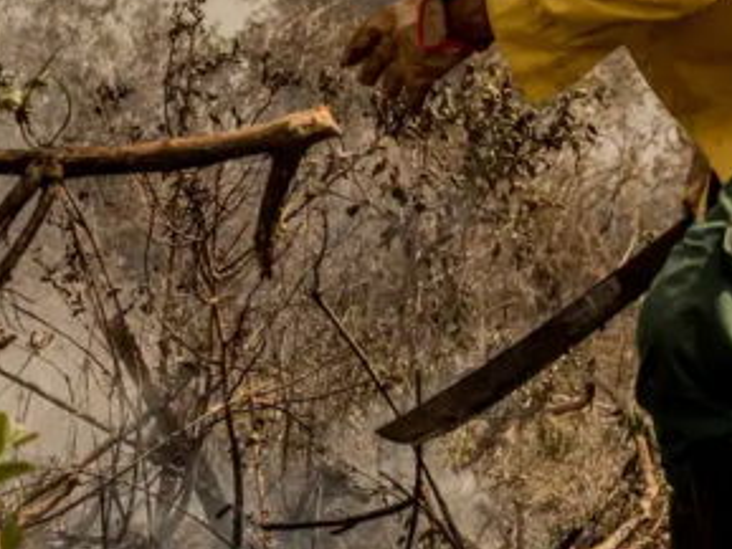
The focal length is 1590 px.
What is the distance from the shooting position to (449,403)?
97.5 inches

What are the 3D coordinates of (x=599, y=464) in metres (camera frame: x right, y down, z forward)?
(0.67, 0.55, 4.64)

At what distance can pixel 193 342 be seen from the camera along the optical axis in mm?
3720

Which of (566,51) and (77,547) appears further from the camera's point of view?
(77,547)

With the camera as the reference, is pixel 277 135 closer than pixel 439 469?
Yes

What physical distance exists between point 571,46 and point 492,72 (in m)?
2.52

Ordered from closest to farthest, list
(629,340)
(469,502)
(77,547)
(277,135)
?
1. (277,135)
2. (77,547)
3. (469,502)
4. (629,340)

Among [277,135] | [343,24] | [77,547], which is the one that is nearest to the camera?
[277,135]

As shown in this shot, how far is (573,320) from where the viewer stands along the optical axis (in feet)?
8.34

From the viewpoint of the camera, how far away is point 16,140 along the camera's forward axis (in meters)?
5.67

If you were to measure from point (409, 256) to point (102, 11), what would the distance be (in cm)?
265

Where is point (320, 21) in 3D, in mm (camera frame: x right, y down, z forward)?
(-191, -1055, 6616)

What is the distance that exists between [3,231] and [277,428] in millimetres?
2072

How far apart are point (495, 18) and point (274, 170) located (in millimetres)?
370

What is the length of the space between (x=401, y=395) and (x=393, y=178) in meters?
0.89

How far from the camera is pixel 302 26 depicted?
626 centimetres

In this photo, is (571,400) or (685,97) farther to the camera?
(571,400)

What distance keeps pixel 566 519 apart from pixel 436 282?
106 centimetres

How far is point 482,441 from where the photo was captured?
4514 millimetres

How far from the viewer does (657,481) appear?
344 centimetres

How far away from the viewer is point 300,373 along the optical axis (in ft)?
13.8

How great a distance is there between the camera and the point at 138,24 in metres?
6.48

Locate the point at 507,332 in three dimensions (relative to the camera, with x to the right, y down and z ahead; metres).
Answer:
(0.48, 0.20, 5.40)
